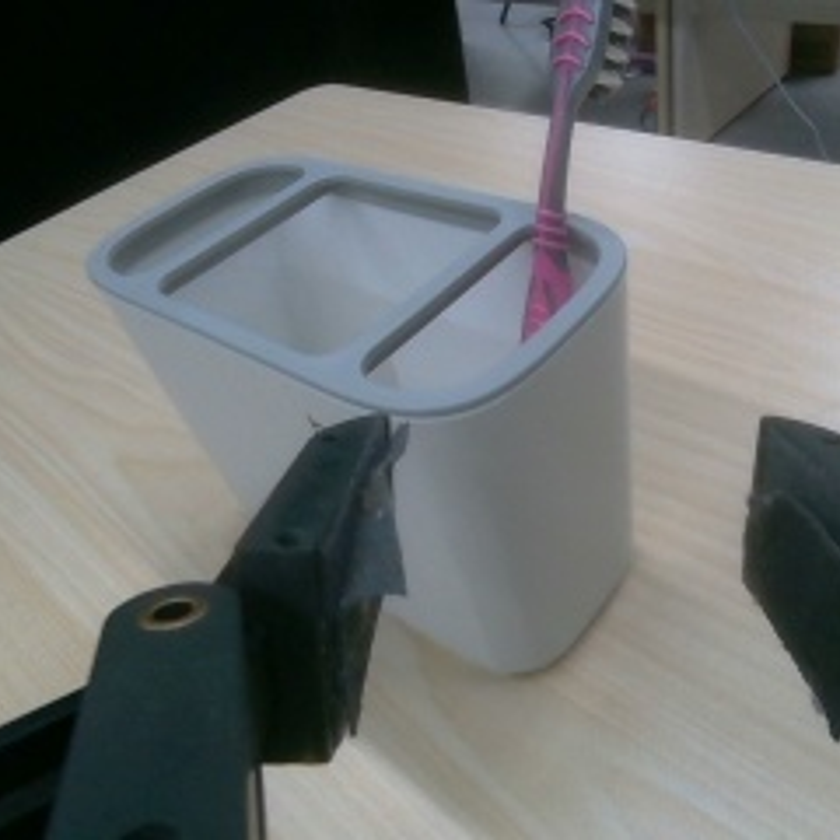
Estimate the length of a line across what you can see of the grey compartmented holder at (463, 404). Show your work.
True span ≈ 16.8 cm
Edges: (186, 193), (629, 513)
Span in pixels = √((629 - 186)² + (513 - 193)²) = 546 px
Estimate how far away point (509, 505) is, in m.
0.17
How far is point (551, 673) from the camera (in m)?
0.23
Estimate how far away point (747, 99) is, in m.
1.85
